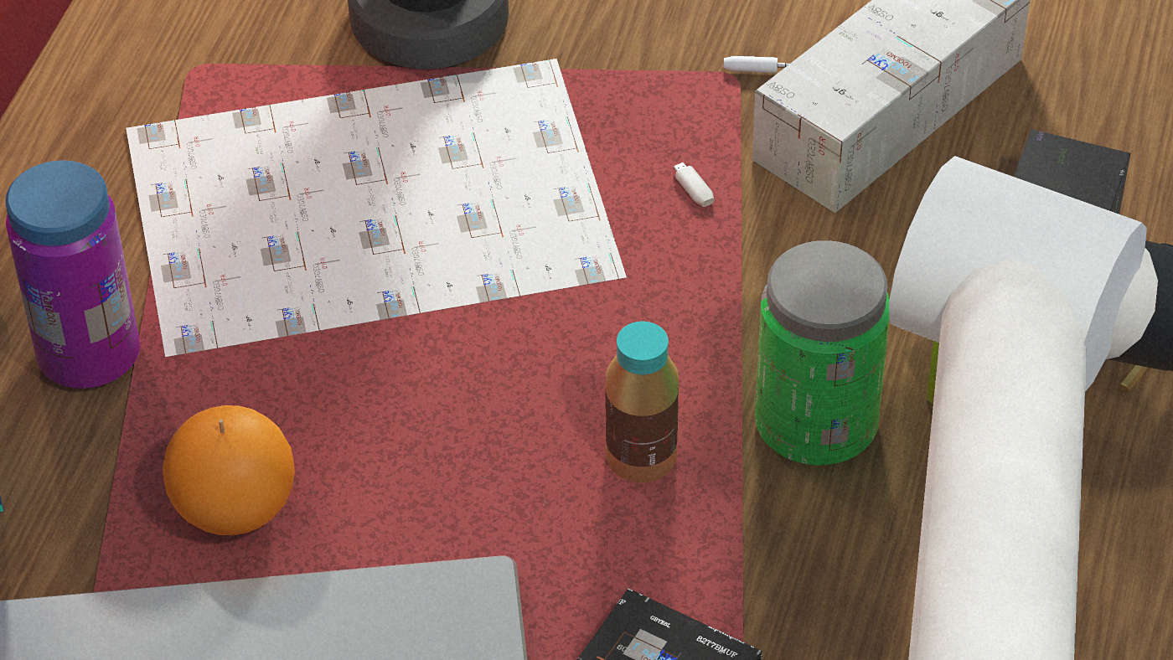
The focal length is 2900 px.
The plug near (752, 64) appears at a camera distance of 1.98 meters.
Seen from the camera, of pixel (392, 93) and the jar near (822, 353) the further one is pixel (392, 93).
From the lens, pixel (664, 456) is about 1.74 meters away.
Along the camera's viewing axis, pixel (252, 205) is 1.90 meters out.
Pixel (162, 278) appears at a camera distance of 1.86 meters.
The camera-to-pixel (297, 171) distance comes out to 1.93 meters.
